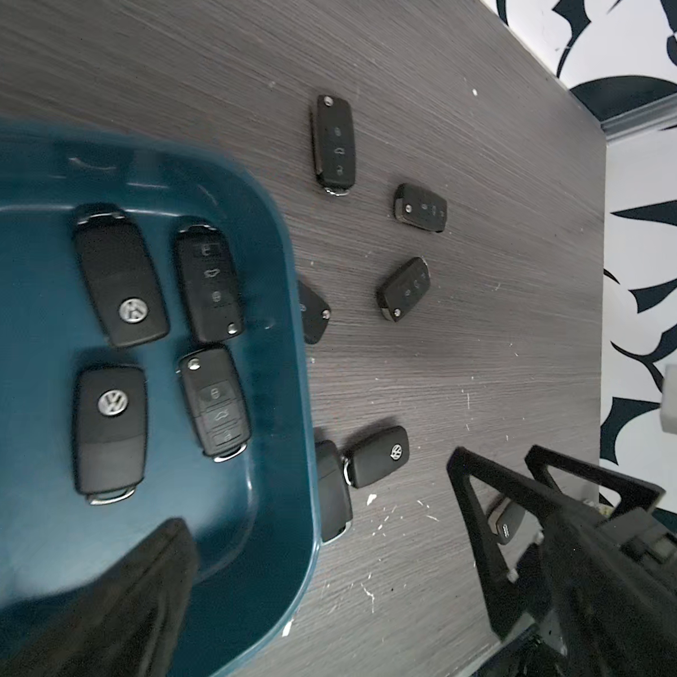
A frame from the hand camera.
**Question:** What move in the gripper's own frame would carry the fingertips to the black car key located at (112, 252), in centimeters?
**Answer:** 13.2 to the left; 3.1 up; 13.2 forward

